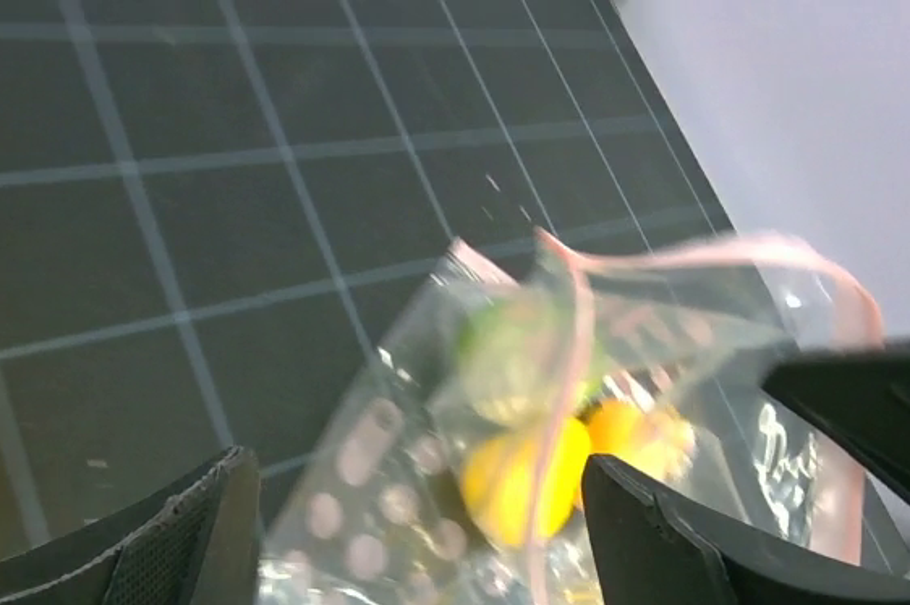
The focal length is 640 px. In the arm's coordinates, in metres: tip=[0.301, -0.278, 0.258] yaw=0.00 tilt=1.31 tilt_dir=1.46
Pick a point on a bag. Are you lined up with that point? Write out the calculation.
Bag: at (428, 541)
Spot straight below the gripper: (246, 585)
Offset right in the image ≈ 0.110 m
Offset up in the image ≈ 0.032 m
Image right, in the arm's axes = (cos(yaw), sin(yaw)) = (cos(0.00), sin(0.00)) = (1.000, 0.000)
Image up, in the arm's axes = (-sin(yaw), cos(yaw)) = (0.000, 1.000)
Move = offset right × image right + offset up × image up = 0.110 × (1.000, 0.000) + 0.032 × (0.000, 1.000) = (0.110, 0.032) m
Goal = tip + move = (0.301, -0.278) + (0.110, 0.032) = (0.411, -0.246) m
Distance to move = √(0.110² + 0.032²) = 0.115 m
Lined up (within 0.02 m)? 0.115 ≥ 0.02, so no
